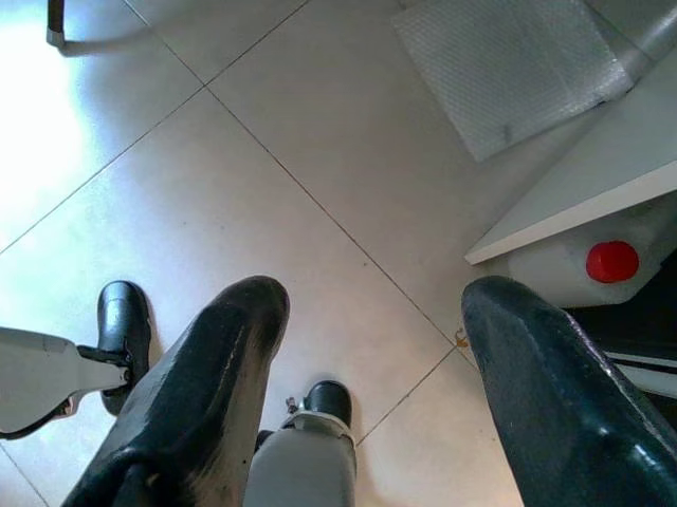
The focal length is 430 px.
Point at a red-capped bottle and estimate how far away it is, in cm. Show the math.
Position in the image: (611, 261)
Opposite edges: (610, 241), (615, 282)
Span in the image = √((615 − 610)² + (282 − 241)²) = 41 px
True span ≈ 4.2 cm
Depth = focal length × true span ÷ span in the image = 430 × 4.2 ÷ 41 = 44.0 cm
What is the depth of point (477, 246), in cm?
60.1
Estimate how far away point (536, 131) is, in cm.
62.2
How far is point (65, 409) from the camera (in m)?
0.425
